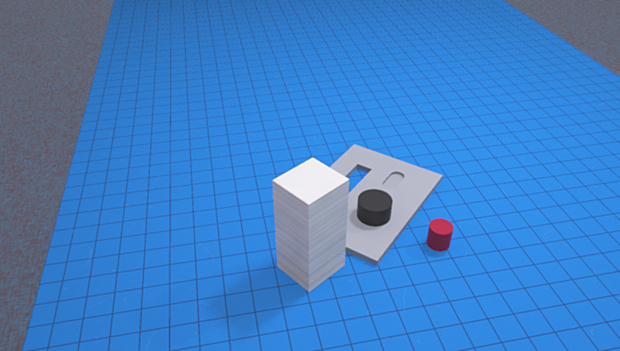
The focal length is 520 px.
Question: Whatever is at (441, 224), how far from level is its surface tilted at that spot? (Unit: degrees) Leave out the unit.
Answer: 0

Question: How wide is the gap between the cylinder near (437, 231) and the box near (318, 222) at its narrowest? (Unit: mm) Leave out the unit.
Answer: 119

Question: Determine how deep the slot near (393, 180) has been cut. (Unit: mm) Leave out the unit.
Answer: 5

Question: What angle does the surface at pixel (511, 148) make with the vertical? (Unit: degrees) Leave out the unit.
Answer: 90

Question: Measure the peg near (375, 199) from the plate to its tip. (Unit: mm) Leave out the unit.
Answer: 28

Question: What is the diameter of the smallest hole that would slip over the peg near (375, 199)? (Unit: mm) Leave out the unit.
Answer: 48

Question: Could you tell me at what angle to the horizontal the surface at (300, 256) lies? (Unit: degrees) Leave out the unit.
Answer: 90

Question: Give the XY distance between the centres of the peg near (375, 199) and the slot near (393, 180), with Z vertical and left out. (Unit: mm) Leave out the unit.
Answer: 90

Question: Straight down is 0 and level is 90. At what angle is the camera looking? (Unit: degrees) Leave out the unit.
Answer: 53

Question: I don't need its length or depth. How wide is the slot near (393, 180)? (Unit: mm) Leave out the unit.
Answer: 22

